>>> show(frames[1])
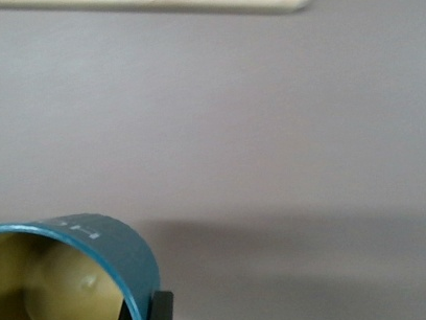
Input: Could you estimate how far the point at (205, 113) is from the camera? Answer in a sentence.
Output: The point at (205, 113) lies at roughly 31.1cm from the camera.
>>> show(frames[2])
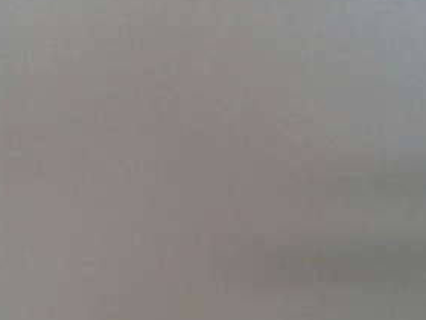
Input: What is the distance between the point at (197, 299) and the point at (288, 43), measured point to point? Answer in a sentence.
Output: The straight-line distance between the point at (197, 299) and the point at (288, 43) is 26.7cm.
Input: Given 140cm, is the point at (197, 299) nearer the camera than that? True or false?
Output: True
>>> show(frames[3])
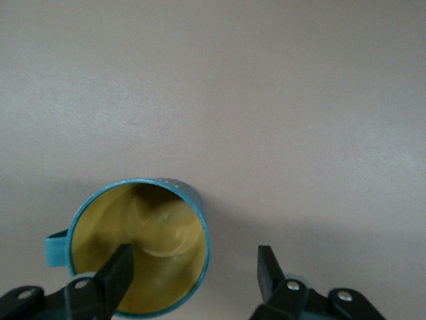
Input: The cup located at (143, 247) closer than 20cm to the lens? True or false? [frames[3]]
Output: False
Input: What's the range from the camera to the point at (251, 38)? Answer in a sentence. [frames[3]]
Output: The point at (251, 38) has a depth from the camera of 25.5cm.
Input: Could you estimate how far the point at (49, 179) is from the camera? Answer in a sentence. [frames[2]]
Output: The range from the camera to the point at (49, 179) is 56.0cm.
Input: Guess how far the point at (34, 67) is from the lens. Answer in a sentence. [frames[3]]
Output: From the lens, the point at (34, 67) is about 24.7cm away.
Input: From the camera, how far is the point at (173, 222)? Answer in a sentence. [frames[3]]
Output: Seen from the camera, the point at (173, 222) lies at a depth of 24.5cm.
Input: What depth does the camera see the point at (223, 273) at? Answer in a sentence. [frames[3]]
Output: The z-distance from the camera to the point at (223, 273) is 24.7cm.
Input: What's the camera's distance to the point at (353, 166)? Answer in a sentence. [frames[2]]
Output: In camera coordinates, the point at (353, 166) has a depth of 59.0cm.
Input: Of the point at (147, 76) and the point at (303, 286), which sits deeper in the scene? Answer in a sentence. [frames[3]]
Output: Out of the point at (147, 76) and the point at (303, 286), the one further from the camera is the point at (147, 76).
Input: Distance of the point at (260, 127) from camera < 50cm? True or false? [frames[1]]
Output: True
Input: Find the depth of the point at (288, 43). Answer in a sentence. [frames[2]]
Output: The scene depth at the point at (288, 43) is 55.9cm.
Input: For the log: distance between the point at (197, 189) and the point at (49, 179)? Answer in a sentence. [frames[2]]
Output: The straight-line distance between the point at (197, 189) and the point at (49, 179) is 14.4cm.
